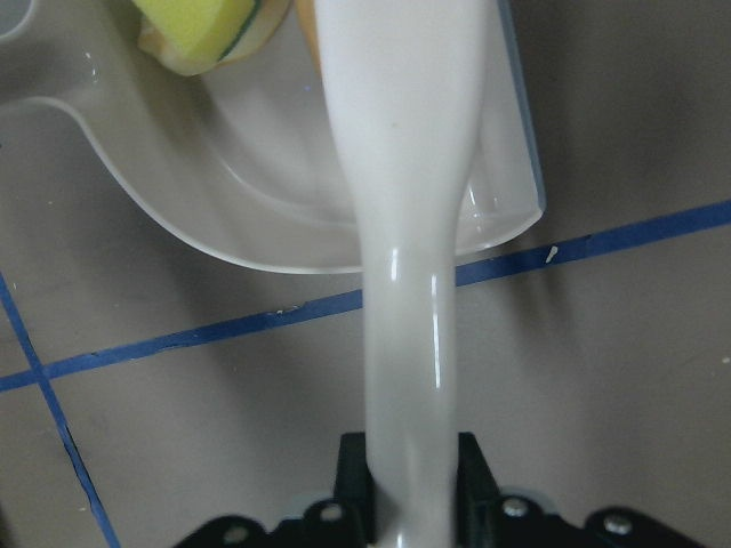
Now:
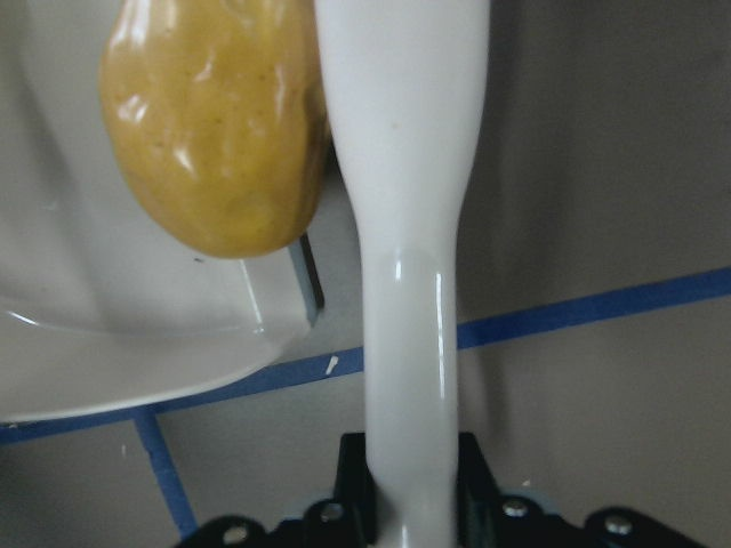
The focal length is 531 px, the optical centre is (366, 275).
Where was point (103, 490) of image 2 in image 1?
[346, 366]
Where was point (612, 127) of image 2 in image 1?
out of view
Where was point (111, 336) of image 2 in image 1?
hidden
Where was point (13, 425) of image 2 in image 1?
[279, 311]
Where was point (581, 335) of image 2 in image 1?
out of view
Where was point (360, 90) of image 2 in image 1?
moved
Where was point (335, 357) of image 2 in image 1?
[555, 247]
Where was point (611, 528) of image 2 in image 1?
on the gripper
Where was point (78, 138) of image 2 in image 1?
hidden
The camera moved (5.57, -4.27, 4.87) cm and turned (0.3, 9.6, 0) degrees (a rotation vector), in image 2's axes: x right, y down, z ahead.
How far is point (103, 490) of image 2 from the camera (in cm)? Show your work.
In image 1: (346, 366)
Lens distortion: small
With the camera's turn undone = (346, 366) rotated by (-0.3, -9.6, 0) degrees = (255, 371)
Parallax in x = 255 - 103 = 152 px
Pixels from centre = 255 - 366 = -111 px
Depth = (focal length × move right - pixels from centre × move ahead) / parallax = (531 × 5.57 - (-111) × 4.87) / 152 = (2957.67 - (-540.57)) / 152 = 3498.24 / 152 = 23.0 cm
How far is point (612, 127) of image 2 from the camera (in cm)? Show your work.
In image 1: out of view, so can't triangulate
Estimated depth ≈ 17.0 cm
